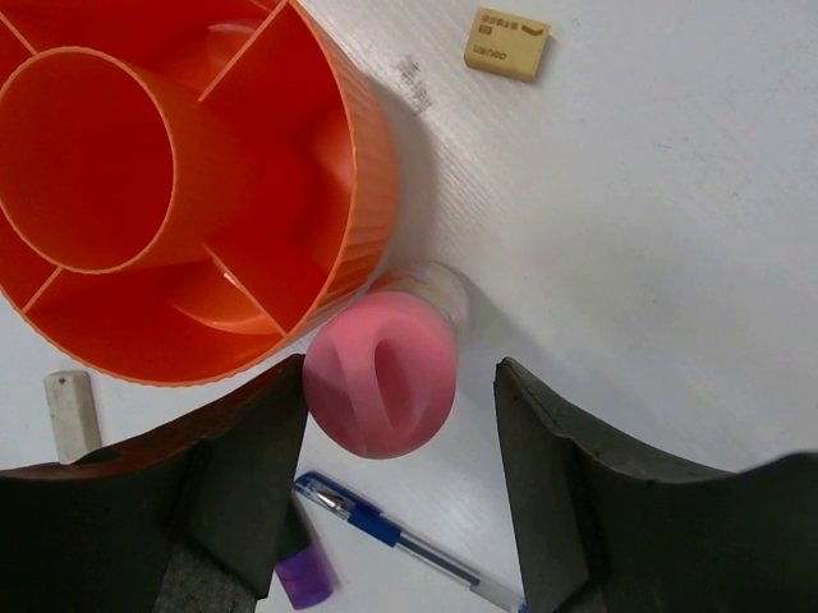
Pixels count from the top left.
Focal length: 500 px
1. How far are the pincers' tips from the small tan block located at (506, 44)? Measure in inches. Round it.
The gap is 6 inches.
